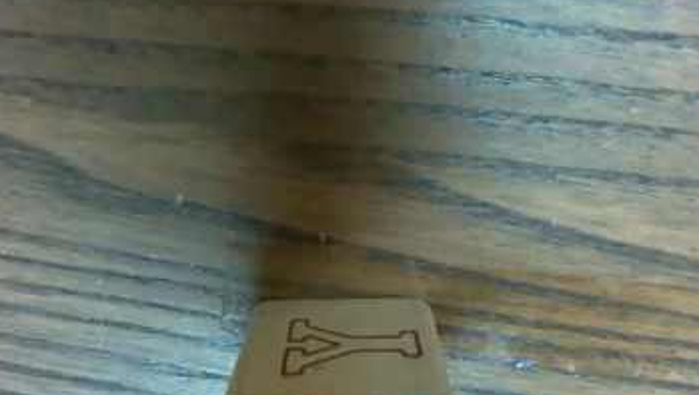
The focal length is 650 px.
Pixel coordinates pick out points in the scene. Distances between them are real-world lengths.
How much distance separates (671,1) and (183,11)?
7.5 cm

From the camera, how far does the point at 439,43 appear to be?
10.0 centimetres

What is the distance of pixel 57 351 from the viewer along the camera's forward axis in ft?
0.374

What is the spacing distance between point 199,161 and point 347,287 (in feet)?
0.106

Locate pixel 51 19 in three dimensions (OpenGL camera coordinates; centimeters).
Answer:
(-4.5, 2.7, -10.0)

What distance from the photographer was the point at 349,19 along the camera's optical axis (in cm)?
9.9

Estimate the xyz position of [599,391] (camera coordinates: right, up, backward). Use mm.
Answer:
(45, -35, -116)

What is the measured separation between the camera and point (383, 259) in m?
0.109

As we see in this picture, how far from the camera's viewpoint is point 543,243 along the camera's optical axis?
0.356 ft

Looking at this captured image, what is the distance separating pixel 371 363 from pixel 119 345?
0.167ft

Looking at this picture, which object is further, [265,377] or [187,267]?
[187,267]

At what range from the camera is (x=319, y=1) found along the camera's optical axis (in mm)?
99

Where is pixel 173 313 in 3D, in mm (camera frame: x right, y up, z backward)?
(-30, -20, -112)

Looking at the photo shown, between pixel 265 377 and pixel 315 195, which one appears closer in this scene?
pixel 265 377

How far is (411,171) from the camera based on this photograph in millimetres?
106

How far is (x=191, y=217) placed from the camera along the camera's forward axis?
0.353 feet

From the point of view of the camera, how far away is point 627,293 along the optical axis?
0.111 meters

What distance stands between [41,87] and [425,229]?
6.5cm

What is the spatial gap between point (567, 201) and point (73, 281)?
0.084 meters
